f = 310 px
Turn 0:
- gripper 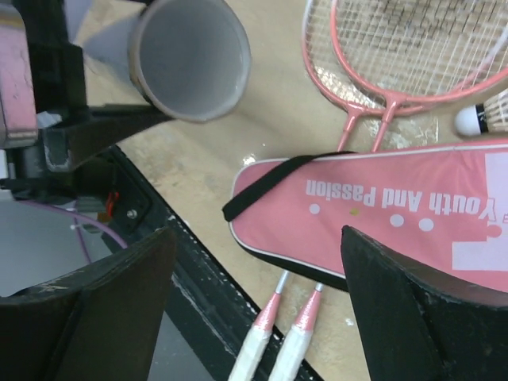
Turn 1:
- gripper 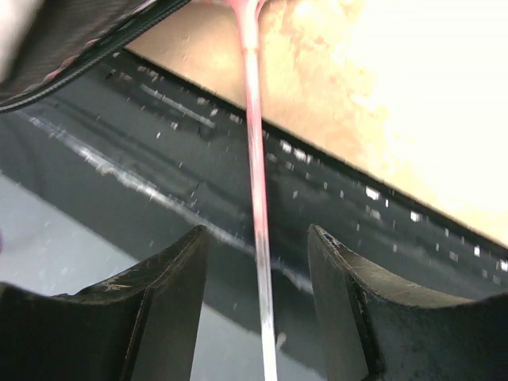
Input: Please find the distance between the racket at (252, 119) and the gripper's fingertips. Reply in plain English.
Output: Looks like 58 mm.
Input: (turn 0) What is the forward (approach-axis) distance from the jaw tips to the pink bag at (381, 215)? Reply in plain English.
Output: Roughly 88 mm ahead of the tips.
